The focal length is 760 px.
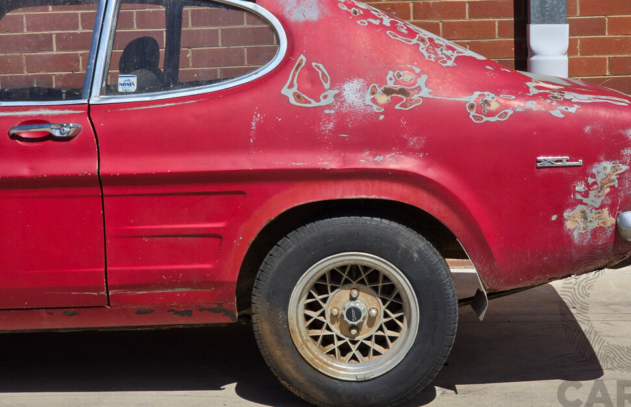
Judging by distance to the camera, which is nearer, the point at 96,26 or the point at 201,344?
the point at 96,26

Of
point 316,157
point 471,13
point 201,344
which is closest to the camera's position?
point 316,157

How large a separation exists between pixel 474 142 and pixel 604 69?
2729mm

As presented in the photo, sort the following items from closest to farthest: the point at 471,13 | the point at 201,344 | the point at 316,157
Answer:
the point at 316,157
the point at 201,344
the point at 471,13

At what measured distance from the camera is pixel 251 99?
3071 mm

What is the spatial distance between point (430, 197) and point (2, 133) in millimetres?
1731

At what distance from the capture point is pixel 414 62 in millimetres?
3125

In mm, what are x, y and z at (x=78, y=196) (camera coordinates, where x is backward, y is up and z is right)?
(-3071, 30, -944)

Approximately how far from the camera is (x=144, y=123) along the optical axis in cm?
308

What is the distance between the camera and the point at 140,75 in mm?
3134

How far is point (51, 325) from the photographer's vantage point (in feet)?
10.5

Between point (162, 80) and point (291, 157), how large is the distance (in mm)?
626

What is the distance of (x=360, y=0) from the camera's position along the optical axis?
5375 mm

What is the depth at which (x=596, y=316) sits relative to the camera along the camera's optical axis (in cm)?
433

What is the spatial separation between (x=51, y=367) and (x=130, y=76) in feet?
5.35

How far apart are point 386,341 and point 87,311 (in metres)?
1.24

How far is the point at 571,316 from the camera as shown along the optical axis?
173 inches

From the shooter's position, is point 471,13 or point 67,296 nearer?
point 67,296

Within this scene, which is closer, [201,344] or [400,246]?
[400,246]

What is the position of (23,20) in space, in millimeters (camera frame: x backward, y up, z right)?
(-3245, 774, -1234)

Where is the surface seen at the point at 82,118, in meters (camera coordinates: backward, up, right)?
(-3.09, 0.34, -0.94)

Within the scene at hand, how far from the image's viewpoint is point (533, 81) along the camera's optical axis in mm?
3230

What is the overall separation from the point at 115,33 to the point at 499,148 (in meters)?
1.64
